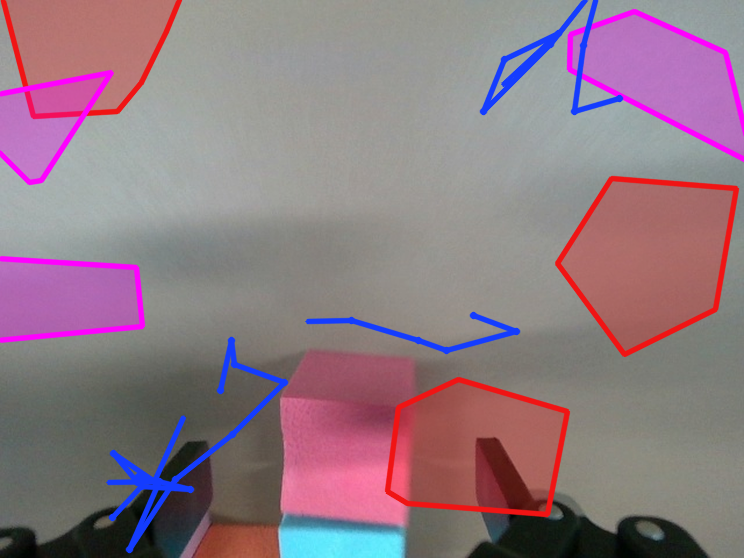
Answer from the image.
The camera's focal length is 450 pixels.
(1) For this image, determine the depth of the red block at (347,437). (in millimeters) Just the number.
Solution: 198
